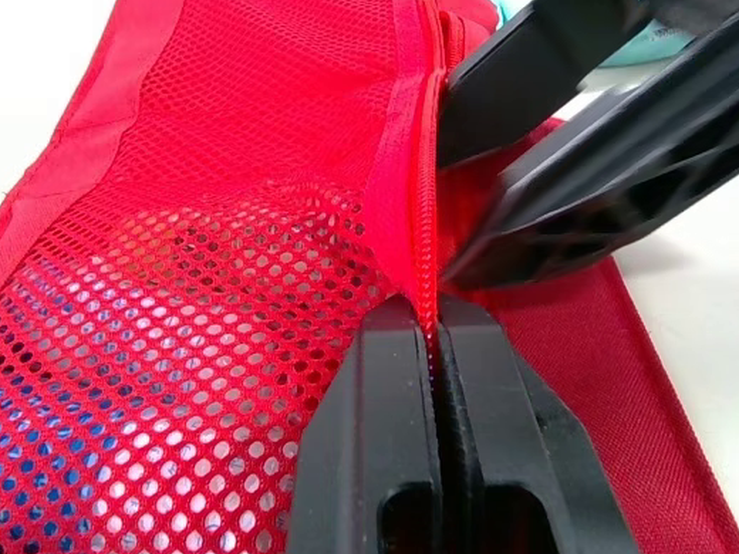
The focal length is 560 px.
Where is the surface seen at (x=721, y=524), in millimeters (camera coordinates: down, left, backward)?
(46, -66, -104)

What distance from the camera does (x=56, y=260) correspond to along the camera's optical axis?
0.137 metres

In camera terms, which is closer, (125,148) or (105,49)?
(125,148)

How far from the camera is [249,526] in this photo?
0.299 ft

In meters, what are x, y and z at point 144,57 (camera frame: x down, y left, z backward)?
(-0.078, 0.080, -0.196)

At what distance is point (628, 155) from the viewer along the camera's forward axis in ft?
0.321

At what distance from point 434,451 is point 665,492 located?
0.247 ft

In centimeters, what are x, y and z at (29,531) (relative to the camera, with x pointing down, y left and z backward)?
(4.3, 5.7, -9.4)

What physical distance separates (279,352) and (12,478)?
52mm

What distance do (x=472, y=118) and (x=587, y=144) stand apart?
61 millimetres

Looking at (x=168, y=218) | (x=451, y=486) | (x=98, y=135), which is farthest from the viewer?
(x=98, y=135)

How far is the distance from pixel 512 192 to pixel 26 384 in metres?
0.105

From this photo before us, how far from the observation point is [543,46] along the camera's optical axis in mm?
153

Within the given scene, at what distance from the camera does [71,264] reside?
0.135m

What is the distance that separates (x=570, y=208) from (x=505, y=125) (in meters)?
0.062

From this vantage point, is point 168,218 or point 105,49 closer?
point 168,218

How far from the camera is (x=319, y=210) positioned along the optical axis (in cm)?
13.1

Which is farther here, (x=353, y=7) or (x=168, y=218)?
(x=353, y=7)

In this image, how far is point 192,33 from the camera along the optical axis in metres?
0.194

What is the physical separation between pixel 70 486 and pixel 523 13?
155 mm

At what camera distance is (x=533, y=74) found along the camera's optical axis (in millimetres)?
156

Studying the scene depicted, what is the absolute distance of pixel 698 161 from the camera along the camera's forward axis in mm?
98

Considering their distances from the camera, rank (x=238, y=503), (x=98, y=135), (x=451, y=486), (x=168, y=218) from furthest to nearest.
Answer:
(x=98, y=135), (x=168, y=218), (x=238, y=503), (x=451, y=486)
